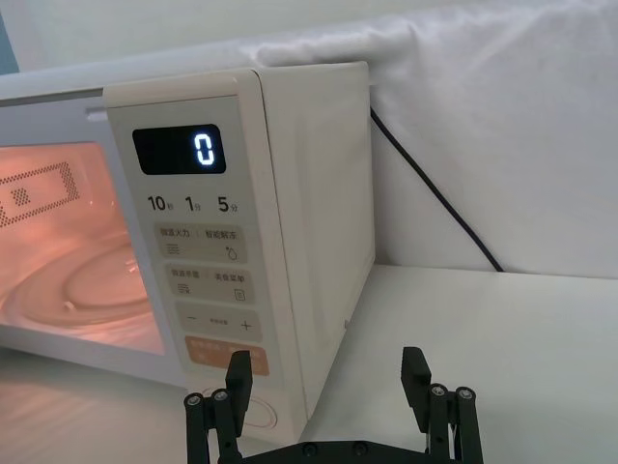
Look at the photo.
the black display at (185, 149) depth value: 188 millimeters
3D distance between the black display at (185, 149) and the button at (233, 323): 104 millimeters
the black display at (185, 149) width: 23 millimeters
